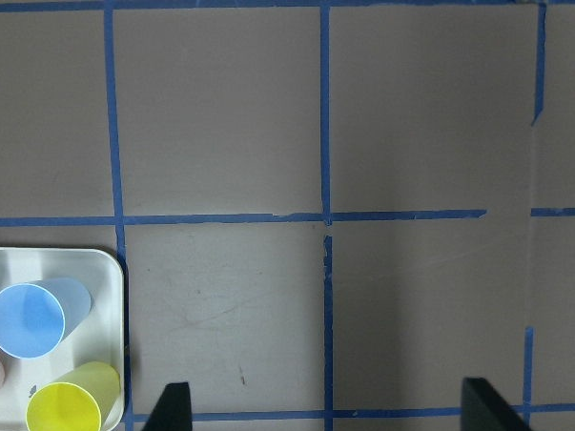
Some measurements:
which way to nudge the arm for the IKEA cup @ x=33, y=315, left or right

left

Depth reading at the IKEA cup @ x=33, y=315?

482 mm

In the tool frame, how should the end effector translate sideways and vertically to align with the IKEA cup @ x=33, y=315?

294 mm to the left and 71 mm down

